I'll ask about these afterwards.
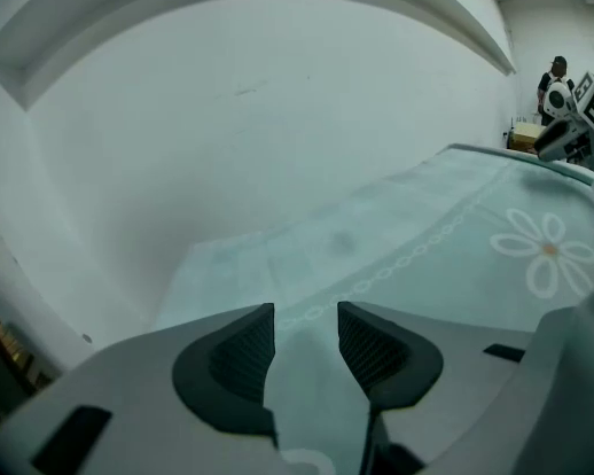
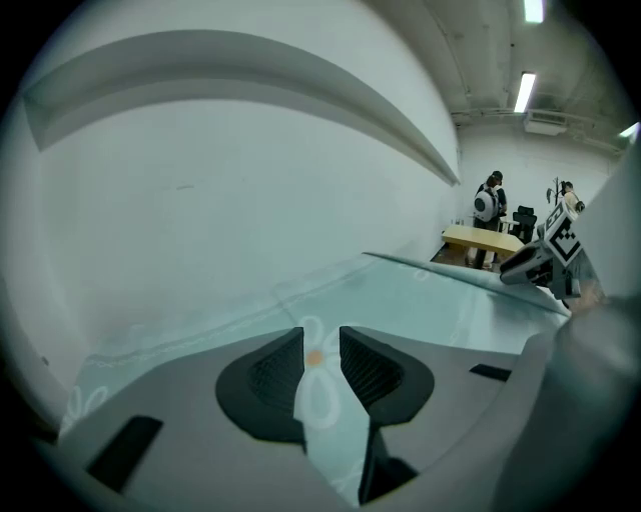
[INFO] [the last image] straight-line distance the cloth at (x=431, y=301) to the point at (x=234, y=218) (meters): 0.558
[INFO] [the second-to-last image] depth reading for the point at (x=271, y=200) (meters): 0.456
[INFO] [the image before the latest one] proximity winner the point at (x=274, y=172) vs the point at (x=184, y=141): point at (x=184, y=141)
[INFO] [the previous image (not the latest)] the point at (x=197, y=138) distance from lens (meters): 0.323
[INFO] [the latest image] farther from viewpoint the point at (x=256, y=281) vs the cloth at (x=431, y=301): point at (x=256, y=281)
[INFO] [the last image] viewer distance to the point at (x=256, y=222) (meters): 0.474
